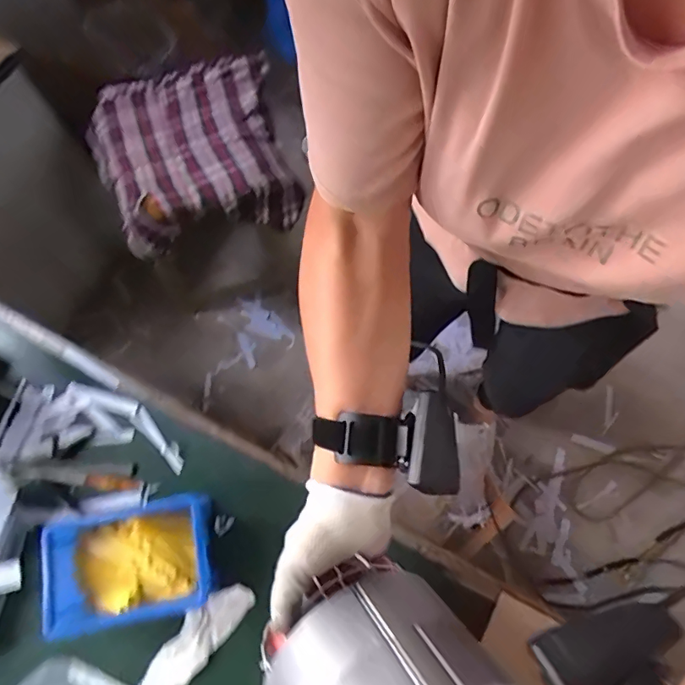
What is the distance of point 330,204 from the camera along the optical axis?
31.0 cm

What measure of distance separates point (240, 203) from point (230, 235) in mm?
417

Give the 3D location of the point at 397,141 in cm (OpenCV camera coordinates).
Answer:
(3.0, -10.9, 26.1)

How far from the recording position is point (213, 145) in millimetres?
983

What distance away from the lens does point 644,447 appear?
129.3 cm

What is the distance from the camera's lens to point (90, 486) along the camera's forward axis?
1.670 ft

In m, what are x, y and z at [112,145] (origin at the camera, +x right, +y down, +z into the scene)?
(-0.493, -0.424, 1.031)

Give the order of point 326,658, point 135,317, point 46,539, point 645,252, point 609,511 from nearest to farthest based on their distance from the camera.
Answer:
point 645,252 → point 326,658 → point 46,539 → point 609,511 → point 135,317

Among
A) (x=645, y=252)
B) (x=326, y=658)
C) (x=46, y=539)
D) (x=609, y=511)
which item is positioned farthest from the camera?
(x=609, y=511)

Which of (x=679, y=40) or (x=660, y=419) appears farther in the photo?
(x=660, y=419)

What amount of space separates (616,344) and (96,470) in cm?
69.5

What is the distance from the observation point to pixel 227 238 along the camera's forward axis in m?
1.39

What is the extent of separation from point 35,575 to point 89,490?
0.292ft

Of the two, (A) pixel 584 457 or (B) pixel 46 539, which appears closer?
(B) pixel 46 539

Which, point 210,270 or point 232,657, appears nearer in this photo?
point 232,657

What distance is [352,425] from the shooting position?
0.33 metres

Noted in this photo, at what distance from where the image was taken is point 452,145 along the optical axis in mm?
249

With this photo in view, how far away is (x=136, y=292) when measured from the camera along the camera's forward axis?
1.58 m

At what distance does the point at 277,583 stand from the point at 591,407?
1.24 m

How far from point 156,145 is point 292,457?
719 millimetres

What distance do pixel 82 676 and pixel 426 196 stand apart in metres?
0.48

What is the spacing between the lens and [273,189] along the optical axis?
3.305 feet

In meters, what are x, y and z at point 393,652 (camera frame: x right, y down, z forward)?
(0.033, 0.199, 0.309)
